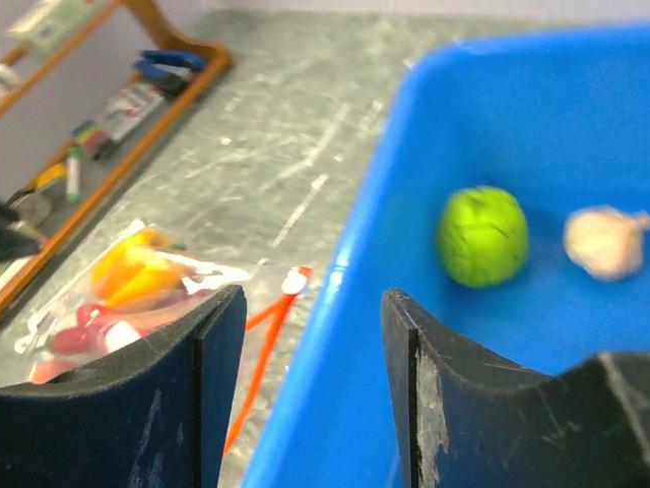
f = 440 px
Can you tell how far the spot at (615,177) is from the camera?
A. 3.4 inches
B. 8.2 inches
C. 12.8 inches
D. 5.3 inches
C. 12.8 inches

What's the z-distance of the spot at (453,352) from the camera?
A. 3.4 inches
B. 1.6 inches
A. 3.4 inches

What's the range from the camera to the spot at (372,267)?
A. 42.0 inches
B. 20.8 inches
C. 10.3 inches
C. 10.3 inches

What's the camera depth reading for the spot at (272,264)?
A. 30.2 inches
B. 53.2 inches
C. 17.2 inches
C. 17.2 inches

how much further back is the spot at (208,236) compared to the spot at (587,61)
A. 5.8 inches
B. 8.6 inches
B. 8.6 inches

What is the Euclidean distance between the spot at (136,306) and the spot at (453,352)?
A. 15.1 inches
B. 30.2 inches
A. 15.1 inches

